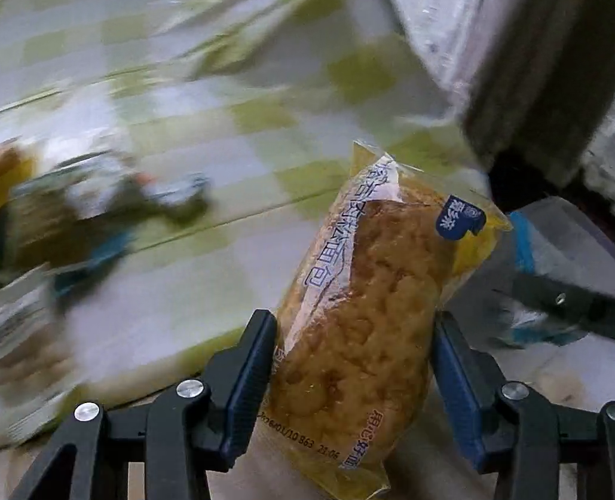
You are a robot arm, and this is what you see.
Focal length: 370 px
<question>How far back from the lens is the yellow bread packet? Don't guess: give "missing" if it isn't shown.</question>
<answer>about 0.115 metres</answer>
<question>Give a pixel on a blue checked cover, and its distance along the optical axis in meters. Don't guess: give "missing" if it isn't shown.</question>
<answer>missing</answer>
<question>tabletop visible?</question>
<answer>yes</answer>
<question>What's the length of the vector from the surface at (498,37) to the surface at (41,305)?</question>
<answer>about 1.151 metres</answer>
